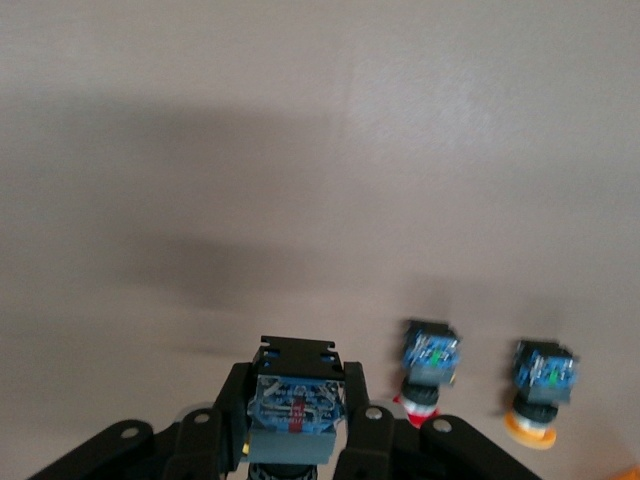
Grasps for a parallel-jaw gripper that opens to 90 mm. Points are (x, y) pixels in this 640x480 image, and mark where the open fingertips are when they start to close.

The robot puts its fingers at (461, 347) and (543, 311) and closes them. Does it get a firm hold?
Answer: No

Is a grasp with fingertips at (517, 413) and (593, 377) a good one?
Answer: No

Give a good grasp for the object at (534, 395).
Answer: [[492, 376], [578, 372]]

